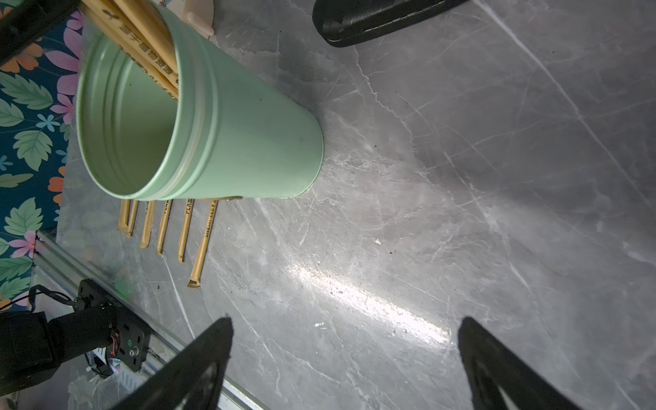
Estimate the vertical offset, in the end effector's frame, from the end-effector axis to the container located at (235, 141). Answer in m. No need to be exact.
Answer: Up 0.05 meters
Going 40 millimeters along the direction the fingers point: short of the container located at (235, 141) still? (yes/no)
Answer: Yes
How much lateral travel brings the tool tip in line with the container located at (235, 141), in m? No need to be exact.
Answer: Left 0.07 meters
